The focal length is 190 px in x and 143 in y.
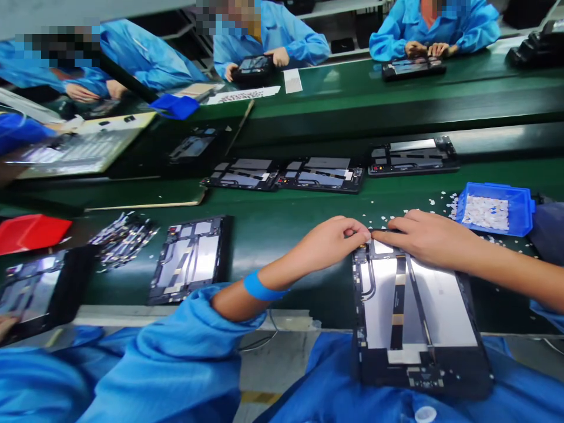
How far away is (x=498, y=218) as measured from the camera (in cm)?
26.9

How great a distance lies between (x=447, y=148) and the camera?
15.49 inches

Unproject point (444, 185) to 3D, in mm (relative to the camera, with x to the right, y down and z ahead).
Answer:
(402, -90, 367)

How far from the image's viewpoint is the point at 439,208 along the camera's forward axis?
1.143 feet

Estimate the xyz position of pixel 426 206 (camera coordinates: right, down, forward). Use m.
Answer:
(0.340, -0.016, 0.365)

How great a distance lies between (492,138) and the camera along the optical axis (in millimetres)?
351

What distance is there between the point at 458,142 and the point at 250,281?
648 mm

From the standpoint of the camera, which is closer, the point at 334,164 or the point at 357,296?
the point at 357,296

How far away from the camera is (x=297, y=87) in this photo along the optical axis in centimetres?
88.2

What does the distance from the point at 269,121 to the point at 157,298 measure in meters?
0.821

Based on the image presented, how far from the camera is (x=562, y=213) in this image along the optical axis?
179mm

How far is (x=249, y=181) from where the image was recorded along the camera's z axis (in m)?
0.646

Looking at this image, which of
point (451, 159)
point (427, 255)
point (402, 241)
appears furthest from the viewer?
point (451, 159)

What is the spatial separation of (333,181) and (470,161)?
38.3 centimetres

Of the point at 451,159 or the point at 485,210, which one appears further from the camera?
the point at 451,159

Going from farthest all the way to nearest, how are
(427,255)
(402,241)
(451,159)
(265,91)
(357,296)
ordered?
(265,91)
(451,159)
(357,296)
(402,241)
(427,255)

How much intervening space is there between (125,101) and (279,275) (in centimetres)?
156.9

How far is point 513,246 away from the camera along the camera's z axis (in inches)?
9.42

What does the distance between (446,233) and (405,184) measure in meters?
0.304

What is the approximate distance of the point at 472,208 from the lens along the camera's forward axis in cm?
30.4

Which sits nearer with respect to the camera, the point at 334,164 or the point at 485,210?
the point at 485,210

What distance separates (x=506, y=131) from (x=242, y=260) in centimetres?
88.8

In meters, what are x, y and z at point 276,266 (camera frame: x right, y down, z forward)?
(-0.004, 0.092, 0.260)
